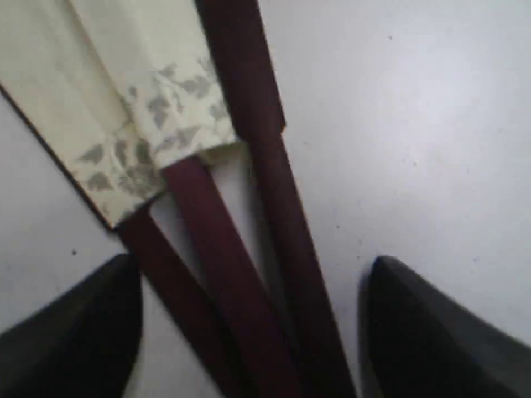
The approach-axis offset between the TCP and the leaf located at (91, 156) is 3.6 centimetres.
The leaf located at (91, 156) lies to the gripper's left.
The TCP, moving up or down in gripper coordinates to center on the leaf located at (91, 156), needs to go 2.3 centimetres up.
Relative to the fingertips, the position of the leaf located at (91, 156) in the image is higher.
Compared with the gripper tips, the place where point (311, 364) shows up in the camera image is lower.
